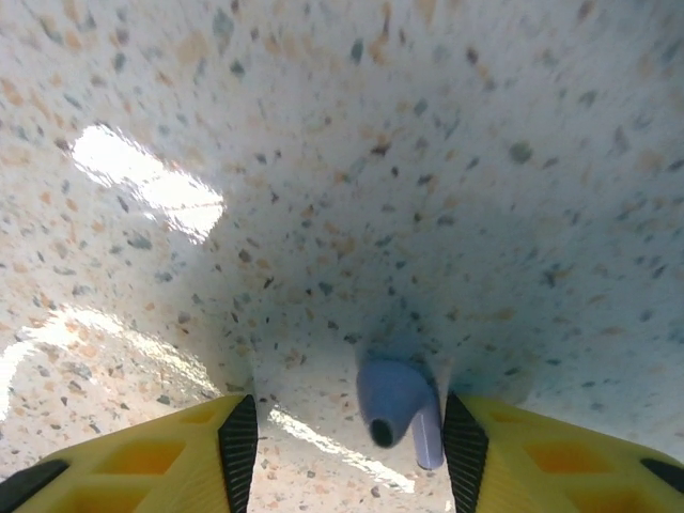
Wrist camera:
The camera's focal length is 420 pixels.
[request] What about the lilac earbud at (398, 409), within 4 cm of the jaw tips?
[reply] Yes
